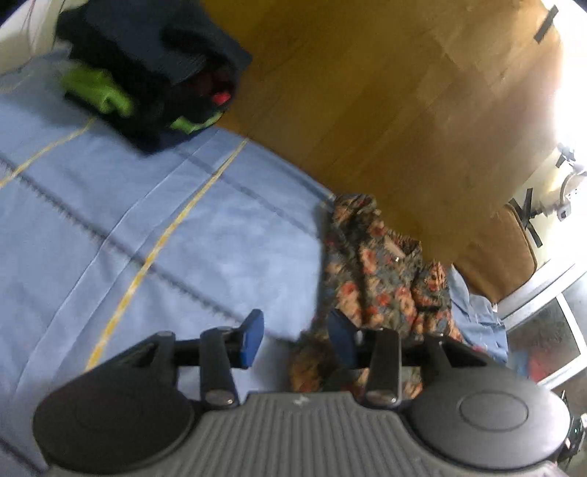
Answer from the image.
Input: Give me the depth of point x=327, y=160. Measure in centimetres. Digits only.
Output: 44.9
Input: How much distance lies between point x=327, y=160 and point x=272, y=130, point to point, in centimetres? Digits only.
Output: 10.5
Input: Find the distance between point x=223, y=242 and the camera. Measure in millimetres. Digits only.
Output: 237
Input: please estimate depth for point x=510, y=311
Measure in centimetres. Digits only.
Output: 65.8
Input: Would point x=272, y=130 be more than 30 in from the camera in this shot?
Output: nope
